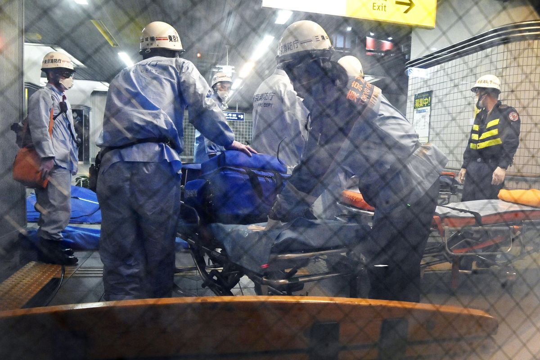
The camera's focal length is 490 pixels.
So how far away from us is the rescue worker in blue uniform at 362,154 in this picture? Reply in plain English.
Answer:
The z-distance from the camera to the rescue worker in blue uniform at 362,154 is 223.1 cm.
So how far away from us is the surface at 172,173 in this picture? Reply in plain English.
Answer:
The z-distance from the camera to the surface at 172,173 is 254.2 cm.
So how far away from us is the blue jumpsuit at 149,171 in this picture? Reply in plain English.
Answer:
The z-distance from the camera to the blue jumpsuit at 149,171 is 248.9 cm.
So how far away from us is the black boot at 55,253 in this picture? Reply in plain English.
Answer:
The z-distance from the camera to the black boot at 55,253 is 363.1 cm.
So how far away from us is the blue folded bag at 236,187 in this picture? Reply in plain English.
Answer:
The z-distance from the camera to the blue folded bag at 236,187 is 239.3 cm.
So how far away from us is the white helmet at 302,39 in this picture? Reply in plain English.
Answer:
The z-distance from the camera to the white helmet at 302,39 is 220.0 cm.
